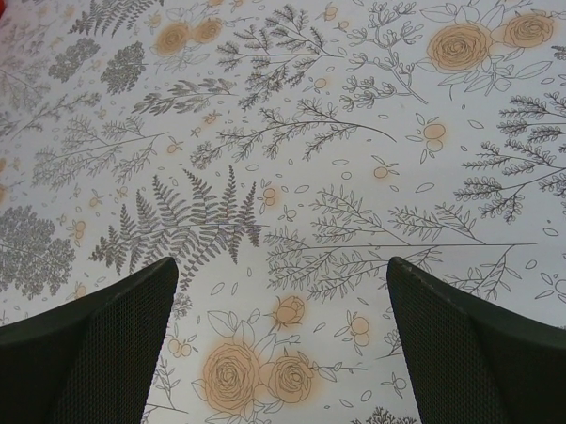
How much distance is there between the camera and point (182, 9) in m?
0.373

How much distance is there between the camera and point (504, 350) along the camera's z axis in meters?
0.069

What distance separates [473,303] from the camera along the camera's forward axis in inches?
3.73

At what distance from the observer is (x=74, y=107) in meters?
0.385

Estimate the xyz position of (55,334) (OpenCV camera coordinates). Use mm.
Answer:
(-46, 25, 73)

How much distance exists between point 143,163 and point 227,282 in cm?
14.1

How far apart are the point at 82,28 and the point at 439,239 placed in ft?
1.492

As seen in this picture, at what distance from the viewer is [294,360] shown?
0.220m

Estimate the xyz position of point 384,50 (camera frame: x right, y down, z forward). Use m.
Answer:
(0.074, -0.118, 0.269)

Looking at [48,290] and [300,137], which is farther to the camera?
[48,290]

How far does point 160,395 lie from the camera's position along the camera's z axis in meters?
0.244

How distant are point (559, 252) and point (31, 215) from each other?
421 mm

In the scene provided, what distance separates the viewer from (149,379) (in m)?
0.118

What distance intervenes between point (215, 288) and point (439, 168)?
0.166 meters

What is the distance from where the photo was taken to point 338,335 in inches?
8.48

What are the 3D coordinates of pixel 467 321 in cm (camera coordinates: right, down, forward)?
(4.2, 2.5, 8.3)

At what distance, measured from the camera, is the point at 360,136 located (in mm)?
253

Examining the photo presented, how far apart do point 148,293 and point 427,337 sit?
0.284 feet

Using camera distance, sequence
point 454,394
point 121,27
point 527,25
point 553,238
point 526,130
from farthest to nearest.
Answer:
1. point 121,27
2. point 527,25
3. point 526,130
4. point 553,238
5. point 454,394

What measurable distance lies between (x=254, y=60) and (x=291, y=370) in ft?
0.799

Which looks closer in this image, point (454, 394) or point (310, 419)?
point (454, 394)

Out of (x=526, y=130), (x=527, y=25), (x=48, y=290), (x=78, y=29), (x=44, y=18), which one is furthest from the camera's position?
(x=44, y=18)

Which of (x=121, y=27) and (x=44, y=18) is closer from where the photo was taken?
(x=121, y=27)
